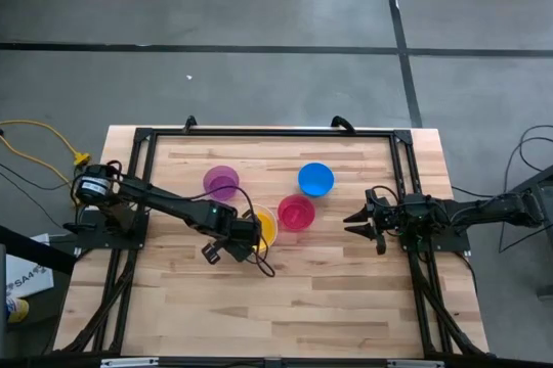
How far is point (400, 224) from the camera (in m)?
0.874
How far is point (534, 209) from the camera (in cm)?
85.5
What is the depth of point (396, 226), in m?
0.880
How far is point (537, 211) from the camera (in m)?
0.852
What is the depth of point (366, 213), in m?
0.916
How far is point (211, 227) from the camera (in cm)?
73.1
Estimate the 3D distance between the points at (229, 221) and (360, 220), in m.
0.395
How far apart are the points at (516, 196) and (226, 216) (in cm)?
73.8
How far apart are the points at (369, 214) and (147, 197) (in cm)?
59.2
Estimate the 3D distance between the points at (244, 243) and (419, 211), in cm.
44.5
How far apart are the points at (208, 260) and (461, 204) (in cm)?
68.8
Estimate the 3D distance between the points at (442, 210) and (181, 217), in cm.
66.3
